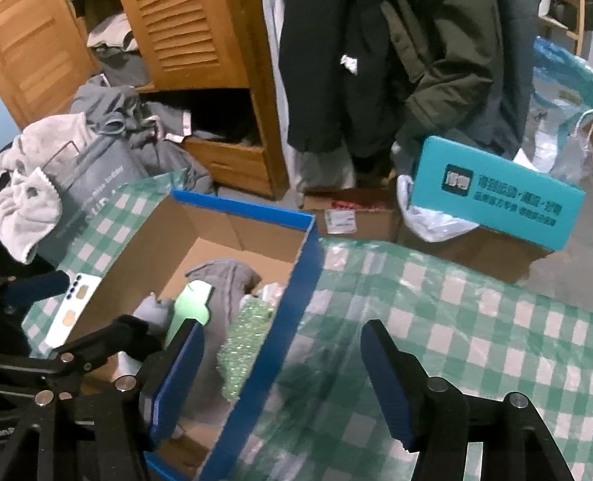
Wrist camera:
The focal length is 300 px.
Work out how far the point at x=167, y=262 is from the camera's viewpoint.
42.7 cm, roughly.
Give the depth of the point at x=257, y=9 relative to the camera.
57.3 cm, roughly.
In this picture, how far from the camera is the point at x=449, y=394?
7.0 cm.
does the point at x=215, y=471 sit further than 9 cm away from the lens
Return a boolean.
True
